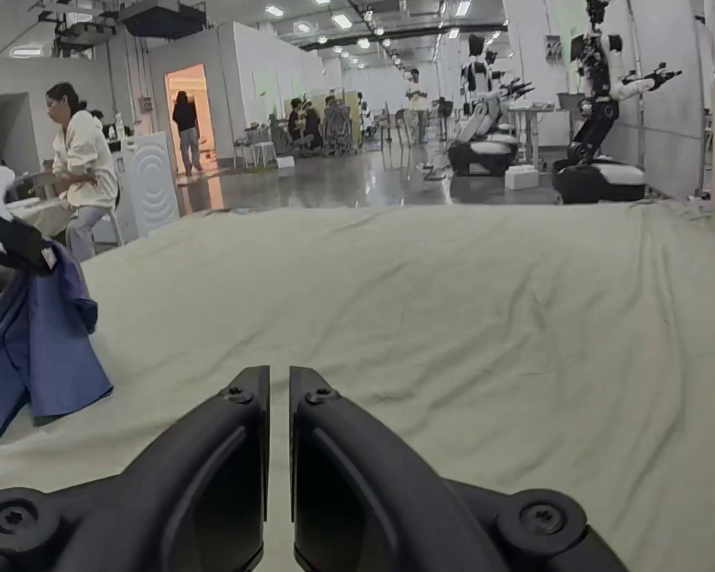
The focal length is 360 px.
**From where the camera is, is the surface at <573, 231> the more distant one compared to the surface at <82, 397>?
A: Yes B: No**
A

**depth of the surface at <189, 60>
A: 6.22 metres B: 3.05 metres C: 4.35 metres**
A

**How far away does the surface at <151, 113> sit from the point where this was shot?
A: 6.59 metres B: 14.18 metres**
A

**Distance of the surface at <291, 79> from the lens?
A: 15.94 metres B: 7.49 metres C: 23.25 metres D: 10.92 metres**
B

**i need the depth for the surface at <363, 49>
A: 6.91 metres B: 3.62 metres**
A

